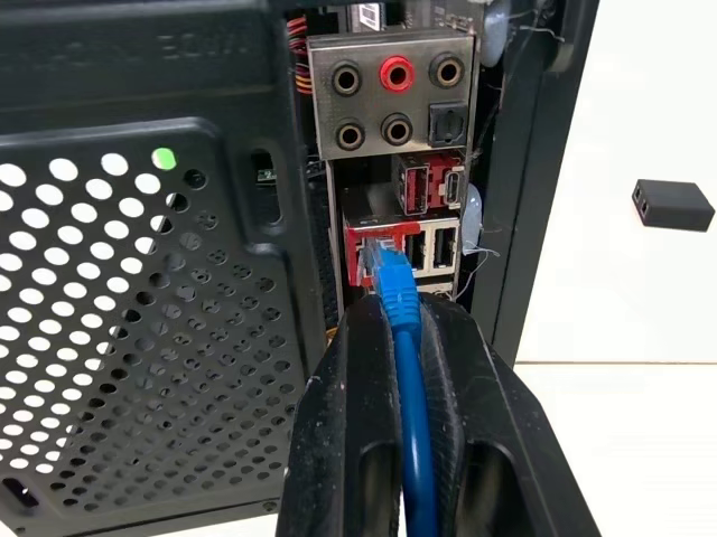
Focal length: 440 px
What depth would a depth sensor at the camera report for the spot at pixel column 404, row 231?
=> ~12.3 cm
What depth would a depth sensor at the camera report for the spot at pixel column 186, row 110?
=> ~9.4 cm
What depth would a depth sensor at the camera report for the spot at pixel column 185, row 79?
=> ~9.1 cm
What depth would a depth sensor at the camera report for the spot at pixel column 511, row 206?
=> ~12.3 cm
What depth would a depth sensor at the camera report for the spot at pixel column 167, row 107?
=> ~9.3 cm
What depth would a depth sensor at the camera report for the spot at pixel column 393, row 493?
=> ~6.0 cm
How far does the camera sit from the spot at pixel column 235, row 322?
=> ~12.7 cm
